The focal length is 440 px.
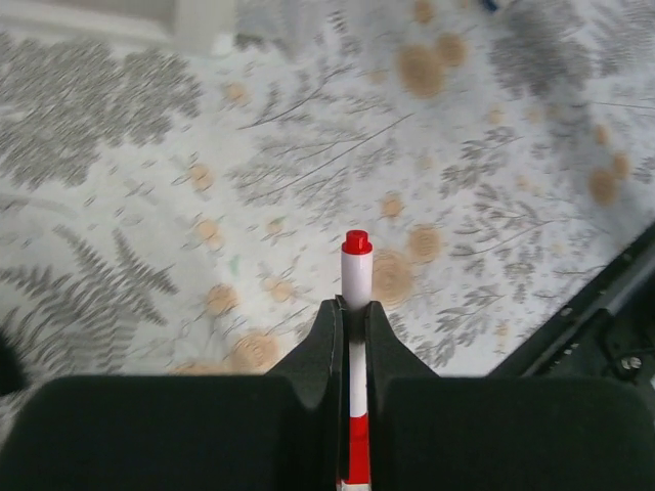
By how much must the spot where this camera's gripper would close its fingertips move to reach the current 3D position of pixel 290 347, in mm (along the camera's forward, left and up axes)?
(136, 34, -45)

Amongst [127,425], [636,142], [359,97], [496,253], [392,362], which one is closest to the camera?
[127,425]

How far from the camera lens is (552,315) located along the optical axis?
367 mm

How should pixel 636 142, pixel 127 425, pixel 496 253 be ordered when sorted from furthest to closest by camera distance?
pixel 636 142 > pixel 496 253 > pixel 127 425

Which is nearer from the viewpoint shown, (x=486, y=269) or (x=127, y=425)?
(x=127, y=425)

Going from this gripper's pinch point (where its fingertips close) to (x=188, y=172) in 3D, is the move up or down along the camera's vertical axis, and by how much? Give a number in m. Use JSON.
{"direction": "up", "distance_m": 0.065}

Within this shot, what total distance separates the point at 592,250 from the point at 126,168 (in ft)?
1.289

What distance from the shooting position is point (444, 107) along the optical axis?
0.357 metres

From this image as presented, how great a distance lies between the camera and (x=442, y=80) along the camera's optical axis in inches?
14.19

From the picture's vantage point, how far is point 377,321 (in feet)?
0.388

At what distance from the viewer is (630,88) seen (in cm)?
45.3

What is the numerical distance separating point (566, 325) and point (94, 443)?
412 mm

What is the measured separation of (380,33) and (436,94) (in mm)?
66

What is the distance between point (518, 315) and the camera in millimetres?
353

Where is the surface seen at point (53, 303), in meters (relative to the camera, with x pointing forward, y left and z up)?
(0.244, 0.145, -0.031)

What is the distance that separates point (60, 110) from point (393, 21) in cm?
24.6

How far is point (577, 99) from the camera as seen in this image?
0.419m

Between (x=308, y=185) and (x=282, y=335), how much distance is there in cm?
10.2

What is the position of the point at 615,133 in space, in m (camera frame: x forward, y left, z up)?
(0.432, -0.299, 0.117)

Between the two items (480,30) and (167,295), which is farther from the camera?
(480,30)

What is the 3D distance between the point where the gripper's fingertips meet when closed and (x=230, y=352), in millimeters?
148

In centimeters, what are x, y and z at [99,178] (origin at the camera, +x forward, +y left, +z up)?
(26.1, 12.9, 3.8)

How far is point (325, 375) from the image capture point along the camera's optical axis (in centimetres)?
8.1

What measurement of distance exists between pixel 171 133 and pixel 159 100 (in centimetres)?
2.1

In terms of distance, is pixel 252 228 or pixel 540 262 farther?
pixel 540 262

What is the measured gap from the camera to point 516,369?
13.59 inches

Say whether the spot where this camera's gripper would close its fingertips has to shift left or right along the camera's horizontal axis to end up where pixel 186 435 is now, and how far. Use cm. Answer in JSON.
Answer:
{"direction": "left", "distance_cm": 2.0}
